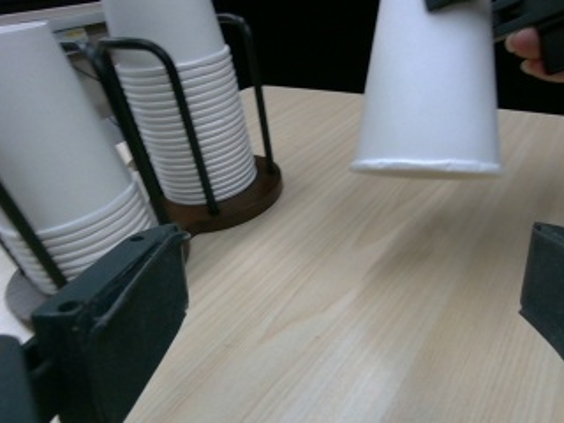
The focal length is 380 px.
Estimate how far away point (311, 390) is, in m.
0.168
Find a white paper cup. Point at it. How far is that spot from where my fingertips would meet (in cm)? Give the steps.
Where the fingertips would meet: at (359, 233), depth ~ 11.2 cm
White paper cup: at (429, 127), depth ~ 16.8 cm
Forward = object depth - fingertip depth = 16.8 - 11.2 = 5.6 cm
Right of the fingertips ~ 3.6 cm
Down from the fingertips ~ -4.3 cm
Distance = sqrt(forward**2 + right**2 + down**2) = sqrt(5.6**2 + 3.6**2 + (-4.3)**2) = 7.9 cm
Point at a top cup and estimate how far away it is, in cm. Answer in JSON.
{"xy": [171, 22], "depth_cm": 22.4}
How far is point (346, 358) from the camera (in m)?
0.179
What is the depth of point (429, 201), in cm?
27.9
